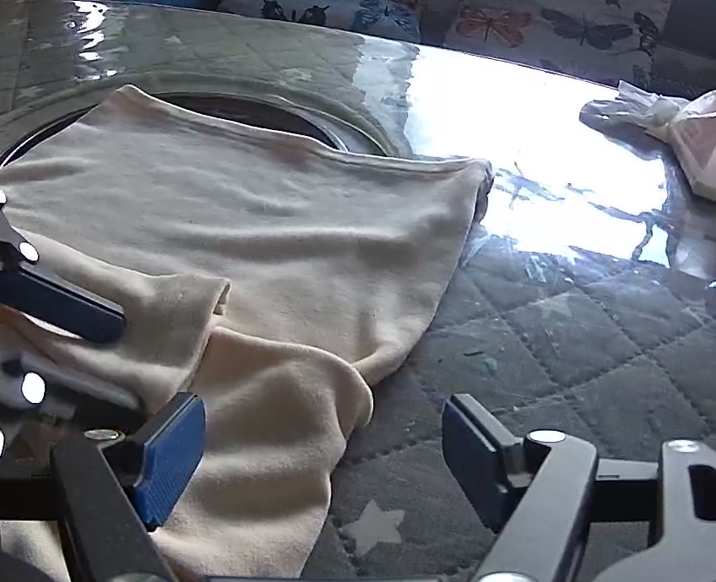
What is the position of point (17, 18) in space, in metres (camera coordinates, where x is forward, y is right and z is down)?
(0.648, -0.426, -0.339)

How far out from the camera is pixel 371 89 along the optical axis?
49.9cm

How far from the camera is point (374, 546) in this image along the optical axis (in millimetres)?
190

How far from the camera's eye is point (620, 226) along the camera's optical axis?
0.364m

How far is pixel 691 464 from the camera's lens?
82 mm

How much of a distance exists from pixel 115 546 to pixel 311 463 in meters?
0.137

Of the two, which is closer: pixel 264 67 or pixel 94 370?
pixel 94 370

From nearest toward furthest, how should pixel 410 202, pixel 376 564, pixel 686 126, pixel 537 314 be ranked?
pixel 376 564
pixel 537 314
pixel 410 202
pixel 686 126

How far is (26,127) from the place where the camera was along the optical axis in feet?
1.324

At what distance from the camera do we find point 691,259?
1.122 ft

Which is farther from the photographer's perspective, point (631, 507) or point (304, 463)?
point (304, 463)

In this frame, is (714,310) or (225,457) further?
(714,310)

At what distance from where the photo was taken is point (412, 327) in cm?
26.1

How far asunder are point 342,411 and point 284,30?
0.520 meters

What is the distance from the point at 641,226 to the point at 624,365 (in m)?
0.137

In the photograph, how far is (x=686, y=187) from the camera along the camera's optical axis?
420mm

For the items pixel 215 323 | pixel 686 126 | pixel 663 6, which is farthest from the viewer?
pixel 663 6

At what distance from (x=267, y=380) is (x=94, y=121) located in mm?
288

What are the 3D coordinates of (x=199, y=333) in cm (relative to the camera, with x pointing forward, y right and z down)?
(22.9, -5.9, 1.6)

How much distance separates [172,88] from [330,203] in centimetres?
21.4

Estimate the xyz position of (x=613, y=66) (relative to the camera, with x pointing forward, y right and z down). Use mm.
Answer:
(1602, 737, -628)

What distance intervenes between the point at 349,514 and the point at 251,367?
63mm

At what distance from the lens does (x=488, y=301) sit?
294 mm
